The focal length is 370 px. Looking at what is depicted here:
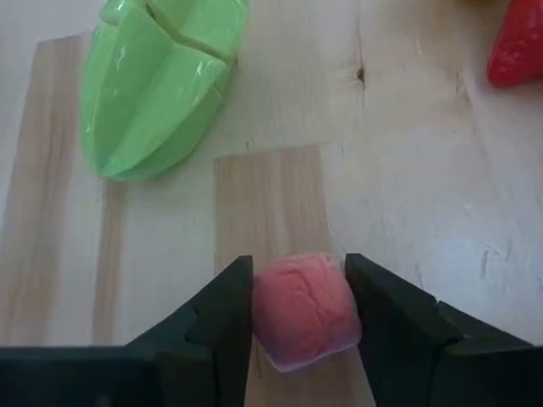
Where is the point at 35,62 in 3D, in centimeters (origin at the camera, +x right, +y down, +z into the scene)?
(-11.0, -6.6, 16.9)

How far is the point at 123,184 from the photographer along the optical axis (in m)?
0.14

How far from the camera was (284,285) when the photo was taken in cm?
9.2

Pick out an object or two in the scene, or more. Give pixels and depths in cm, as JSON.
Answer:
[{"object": "starfruit", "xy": [156, 84], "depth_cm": 11.2}, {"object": "small pink fruit", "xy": [304, 305], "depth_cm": 8.8}]

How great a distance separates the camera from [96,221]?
135 millimetres

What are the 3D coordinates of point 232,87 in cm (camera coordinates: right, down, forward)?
(-1.5, -4.5, 14.4)

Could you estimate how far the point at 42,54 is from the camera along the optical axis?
170mm

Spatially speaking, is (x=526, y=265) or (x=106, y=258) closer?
(x=526, y=265)

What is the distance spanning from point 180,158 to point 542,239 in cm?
11.5

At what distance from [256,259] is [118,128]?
2.37 inches

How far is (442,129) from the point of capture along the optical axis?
0.403 feet

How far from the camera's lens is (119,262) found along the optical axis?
128 mm

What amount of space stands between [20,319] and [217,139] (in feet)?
0.31

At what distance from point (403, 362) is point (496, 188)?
7.1 centimetres

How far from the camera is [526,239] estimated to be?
108 millimetres

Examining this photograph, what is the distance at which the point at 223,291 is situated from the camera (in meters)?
0.08

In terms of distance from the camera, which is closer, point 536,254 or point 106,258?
point 536,254

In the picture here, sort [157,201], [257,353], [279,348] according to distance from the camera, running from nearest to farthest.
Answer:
[279,348] < [257,353] < [157,201]
